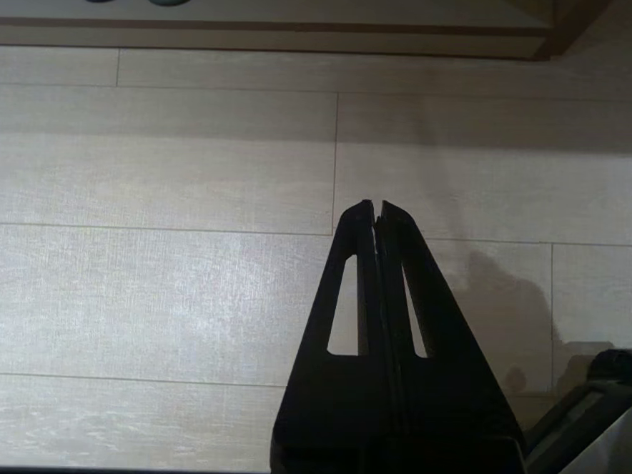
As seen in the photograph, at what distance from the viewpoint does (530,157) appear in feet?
1.985

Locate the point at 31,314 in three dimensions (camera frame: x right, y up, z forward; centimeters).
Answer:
(-37.4, -10.2, 62.7)

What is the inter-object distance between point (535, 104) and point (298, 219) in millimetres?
351

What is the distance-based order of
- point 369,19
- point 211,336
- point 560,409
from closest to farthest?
point 560,409
point 369,19
point 211,336

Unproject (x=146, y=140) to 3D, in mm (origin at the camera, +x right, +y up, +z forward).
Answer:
(-227, 131, 639)

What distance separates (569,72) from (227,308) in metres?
0.552

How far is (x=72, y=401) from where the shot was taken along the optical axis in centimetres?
61.1

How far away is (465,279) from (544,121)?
23.8cm

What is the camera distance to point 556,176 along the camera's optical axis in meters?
0.601

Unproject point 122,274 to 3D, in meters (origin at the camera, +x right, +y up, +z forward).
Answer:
(-0.253, -0.048, 0.624)

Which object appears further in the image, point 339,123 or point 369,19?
point 339,123

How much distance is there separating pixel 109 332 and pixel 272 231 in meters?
0.248

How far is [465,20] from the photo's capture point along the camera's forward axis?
55.0 cm

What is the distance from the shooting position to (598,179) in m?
0.597

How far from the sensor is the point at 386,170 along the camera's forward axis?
0.616 m

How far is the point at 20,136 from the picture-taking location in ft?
2.136

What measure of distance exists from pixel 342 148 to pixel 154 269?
29.5 cm

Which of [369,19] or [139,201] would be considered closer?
[369,19]

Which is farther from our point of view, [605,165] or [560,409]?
[605,165]

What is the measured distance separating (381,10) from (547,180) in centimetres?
30.5

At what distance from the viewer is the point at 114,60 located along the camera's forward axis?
651mm

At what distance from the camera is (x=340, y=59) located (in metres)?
0.632

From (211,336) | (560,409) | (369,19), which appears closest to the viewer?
(560,409)
